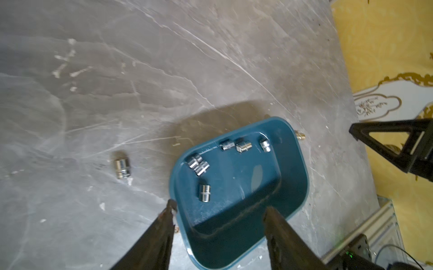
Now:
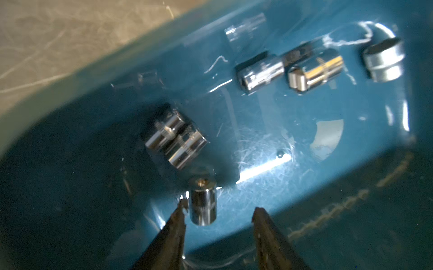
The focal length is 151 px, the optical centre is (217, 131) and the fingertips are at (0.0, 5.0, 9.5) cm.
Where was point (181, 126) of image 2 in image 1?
[201, 160]
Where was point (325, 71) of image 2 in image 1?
[246, 146]
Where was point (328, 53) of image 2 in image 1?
[247, 141]
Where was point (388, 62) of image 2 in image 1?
[265, 145]
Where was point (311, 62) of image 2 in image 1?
[242, 143]
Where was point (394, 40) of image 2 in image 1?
[266, 139]
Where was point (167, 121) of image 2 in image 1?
[196, 157]
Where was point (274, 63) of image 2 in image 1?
[231, 142]
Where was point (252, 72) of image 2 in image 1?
[224, 144]
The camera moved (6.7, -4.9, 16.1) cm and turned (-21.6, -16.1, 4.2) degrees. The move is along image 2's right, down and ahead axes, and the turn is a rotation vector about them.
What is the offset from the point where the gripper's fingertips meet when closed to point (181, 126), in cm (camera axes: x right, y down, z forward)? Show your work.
Same point in image 1: (201, 160)
Lens distortion: small
With the camera's turn undone = (201, 160) rotated by (21.6, 16.1, -4.2) degrees = (244, 102)
Parallax in x = 244 − 181 = 63 px
Pixels from centre = 244 − 217 = 27 px
Depth = (focal length × move right − pixels from centre × move ahead) / parallax = (151 × 6.7 − 27 × 16.1) / 63 = (1011.7 − 434.7) / 63 = 577 / 63 = 9.2 cm
Right of the camera = (x − centre x) × depth / focal length = (181 − 217) × 9.2 / 151 = -2.2 cm
Down from the camera = (y − centre y) × depth / focal length = (126 − 131) × 9.2 / 151 = -0.3 cm
From the fingertips = (right, down, depth) − fingertips = (-2.2, -0.3, 9.2) − (0.0, 5.0, 9.5) = (-2.2, -5.3, -0.3) cm
Is that point where the fingertips would close? no
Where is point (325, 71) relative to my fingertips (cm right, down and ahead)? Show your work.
Same point in image 1: (246, 146)
Lens distortion: small, but non-square pixels can throw off triangulation
Depth by eye ≈ 9.1 cm
Right of the camera ≈ 6.5 cm
Down from the camera ≈ -3.4 cm
From the fingertips = (right, down, depth) − fingertips = (6.5, -3.4, 9.1) − (0.0, 5.0, 9.5) = (6.5, -8.4, -0.4) cm
Is that point where the fingertips would close? no
